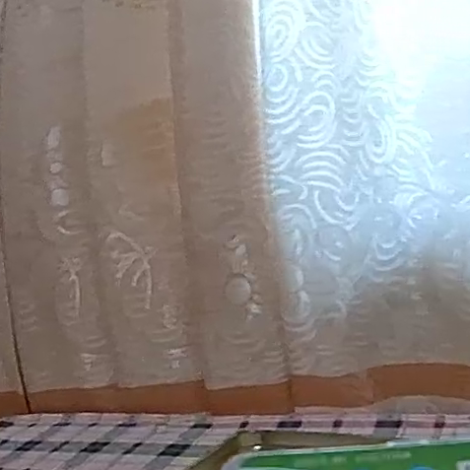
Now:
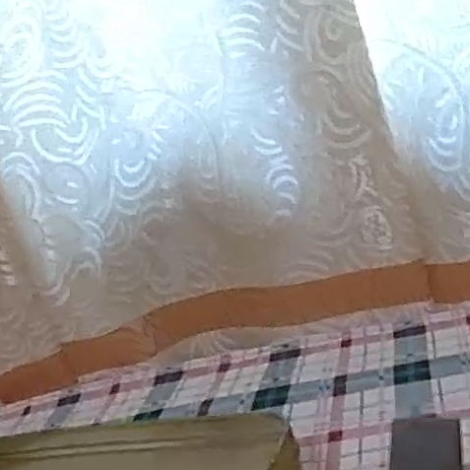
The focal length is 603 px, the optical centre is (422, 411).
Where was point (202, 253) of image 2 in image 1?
[432, 329]
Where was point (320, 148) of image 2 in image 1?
out of view
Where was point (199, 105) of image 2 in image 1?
[456, 208]
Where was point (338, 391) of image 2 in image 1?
out of view
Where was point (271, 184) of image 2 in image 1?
out of view
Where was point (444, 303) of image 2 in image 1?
out of view
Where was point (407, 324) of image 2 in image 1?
out of view
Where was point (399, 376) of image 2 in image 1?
out of view
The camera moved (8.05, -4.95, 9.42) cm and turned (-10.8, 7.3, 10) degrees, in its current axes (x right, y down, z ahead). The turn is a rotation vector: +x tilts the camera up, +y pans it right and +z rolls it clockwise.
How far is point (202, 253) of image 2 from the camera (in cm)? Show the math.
Match in image 1: (432, 329)
Lens distortion: too large to triangulate
Depth: about 40.0 cm
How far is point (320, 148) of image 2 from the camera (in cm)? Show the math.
Match in image 1: out of view, so can't triangulate
Depth: about 34.8 cm
